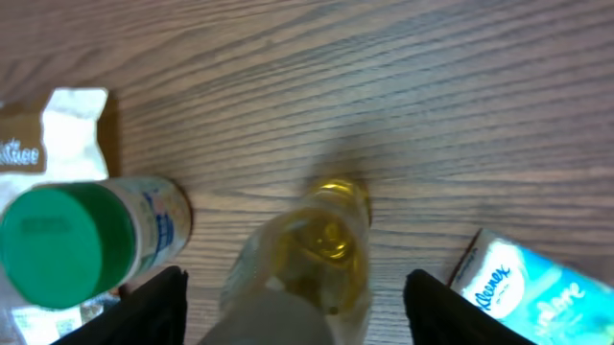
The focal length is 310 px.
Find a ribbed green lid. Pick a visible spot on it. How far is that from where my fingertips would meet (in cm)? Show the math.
Where the fingertips would meet: at (303, 285), depth: about 9.5 cm
Ribbed green lid: at (67, 230), depth: about 15.7 cm
Forward = object depth - fingertip depth = 15.7 - 9.5 = 6.2 cm
Right of the fingertips: about -12.0 cm
Down from the fingertips: about -0.5 cm
Total distance = sqrt(forward^2 + right^2 + down^2) = sqrt(6.2^2 + (-12.0)^2 + (-0.5)^2) = 13.5 cm
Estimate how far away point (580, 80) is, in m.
0.178
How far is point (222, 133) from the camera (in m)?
0.226
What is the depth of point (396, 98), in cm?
20.0
